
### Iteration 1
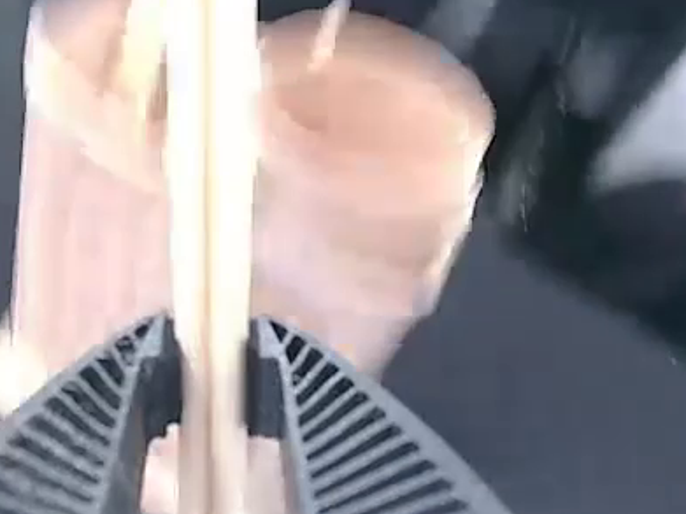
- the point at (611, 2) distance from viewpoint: 148.9 centimetres
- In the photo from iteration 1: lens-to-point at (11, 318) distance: 36.1 centimetres

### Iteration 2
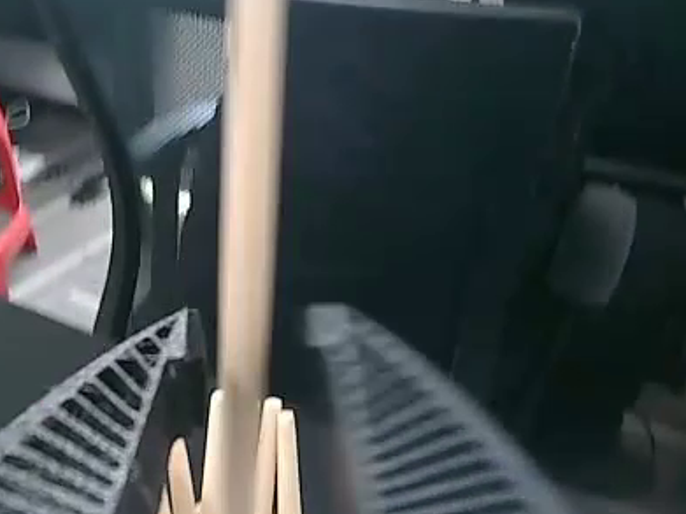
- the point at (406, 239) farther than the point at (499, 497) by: 56.5 centimetres
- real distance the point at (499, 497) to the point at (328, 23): 49.3 centimetres
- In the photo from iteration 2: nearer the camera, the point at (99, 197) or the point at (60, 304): the point at (60, 304)
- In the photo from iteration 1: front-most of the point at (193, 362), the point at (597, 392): the point at (193, 362)
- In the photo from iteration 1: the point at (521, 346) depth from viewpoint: 45.0 centimetres
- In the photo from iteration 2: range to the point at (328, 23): 54.4 centimetres
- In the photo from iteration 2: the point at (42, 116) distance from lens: 223.1 centimetres
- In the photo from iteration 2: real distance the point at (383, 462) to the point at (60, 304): 156.5 centimetres
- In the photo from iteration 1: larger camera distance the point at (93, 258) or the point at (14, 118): the point at (14, 118)
